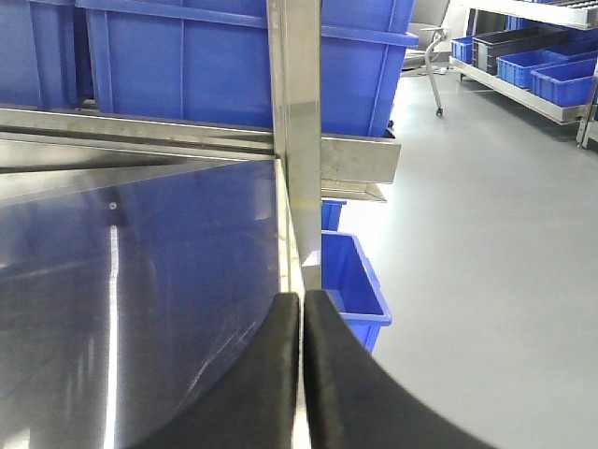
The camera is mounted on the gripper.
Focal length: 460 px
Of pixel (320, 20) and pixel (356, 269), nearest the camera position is pixel (320, 20).
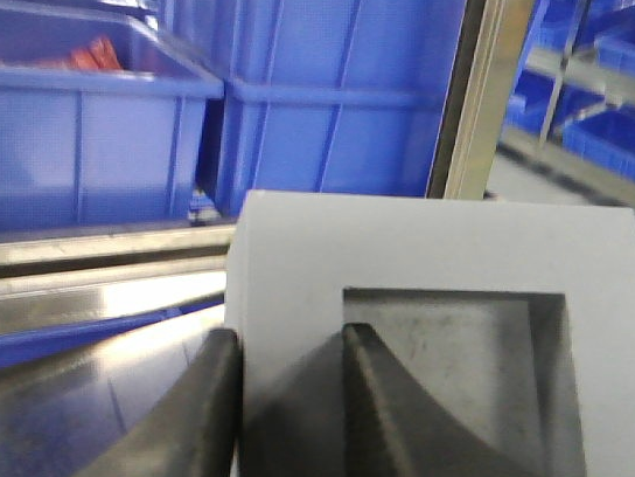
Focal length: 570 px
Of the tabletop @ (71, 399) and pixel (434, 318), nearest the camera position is pixel (434, 318).
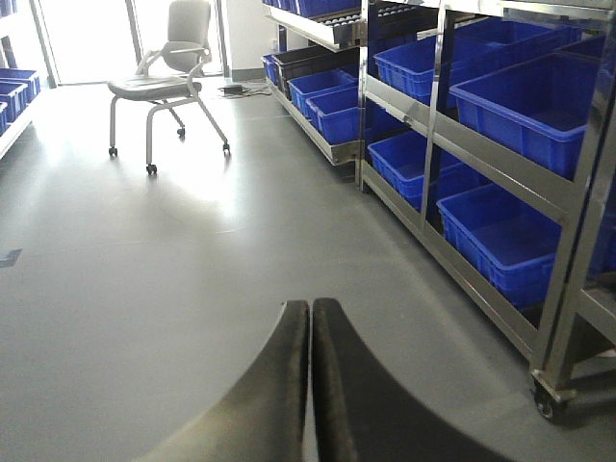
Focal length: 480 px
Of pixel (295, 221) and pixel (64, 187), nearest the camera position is pixel (295, 221).
